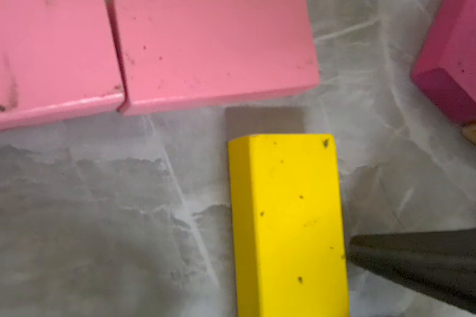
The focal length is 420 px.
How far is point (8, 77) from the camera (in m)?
0.094
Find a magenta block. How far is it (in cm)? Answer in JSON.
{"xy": [456, 74], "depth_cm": 15.3}
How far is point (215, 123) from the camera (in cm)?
12.9
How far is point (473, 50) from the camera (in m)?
0.157
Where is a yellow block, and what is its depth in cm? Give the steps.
Location: (283, 172)
Edges: (235, 255), (344, 247)
Span in the image = √((344 − 235)² + (255 − 247)²) = 109 px
True span ≈ 3.3 cm
Depth = focal length × true span ÷ span in the image = 420 × 3.3 ÷ 109 = 12.7 cm
